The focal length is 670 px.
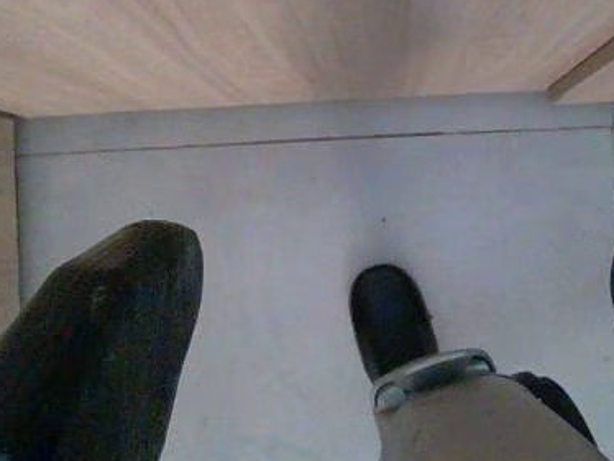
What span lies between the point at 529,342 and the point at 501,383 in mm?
320

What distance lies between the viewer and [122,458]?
0.243ft

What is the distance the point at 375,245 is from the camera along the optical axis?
636mm

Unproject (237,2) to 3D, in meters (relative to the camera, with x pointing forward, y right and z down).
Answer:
(0.303, -0.032, -0.104)

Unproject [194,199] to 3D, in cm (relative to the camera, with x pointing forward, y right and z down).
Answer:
(65.3, -10.7, -3.1)

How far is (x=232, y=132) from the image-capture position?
2.109 ft

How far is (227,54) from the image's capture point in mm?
410

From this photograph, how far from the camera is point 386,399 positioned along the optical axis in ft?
1.22

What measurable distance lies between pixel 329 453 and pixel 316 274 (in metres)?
0.17

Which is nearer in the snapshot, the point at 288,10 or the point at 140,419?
the point at 140,419

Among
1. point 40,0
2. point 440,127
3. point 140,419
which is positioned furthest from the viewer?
point 440,127

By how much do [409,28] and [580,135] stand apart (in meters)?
0.33

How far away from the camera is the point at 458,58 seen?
42.8 centimetres

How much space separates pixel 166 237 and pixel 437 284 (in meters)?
0.55

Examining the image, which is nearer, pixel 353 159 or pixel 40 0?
pixel 40 0

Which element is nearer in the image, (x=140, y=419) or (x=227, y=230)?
(x=140, y=419)

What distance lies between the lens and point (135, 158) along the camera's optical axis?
0.66m

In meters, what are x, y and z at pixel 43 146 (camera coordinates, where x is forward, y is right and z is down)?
(0.664, -0.253, -0.082)

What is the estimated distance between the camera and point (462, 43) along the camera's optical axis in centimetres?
38.8

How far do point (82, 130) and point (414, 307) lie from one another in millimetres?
360

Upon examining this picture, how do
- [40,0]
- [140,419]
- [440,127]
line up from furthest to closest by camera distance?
1. [440,127]
2. [40,0]
3. [140,419]

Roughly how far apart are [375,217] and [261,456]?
0.26m

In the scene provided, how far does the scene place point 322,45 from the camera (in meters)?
0.39
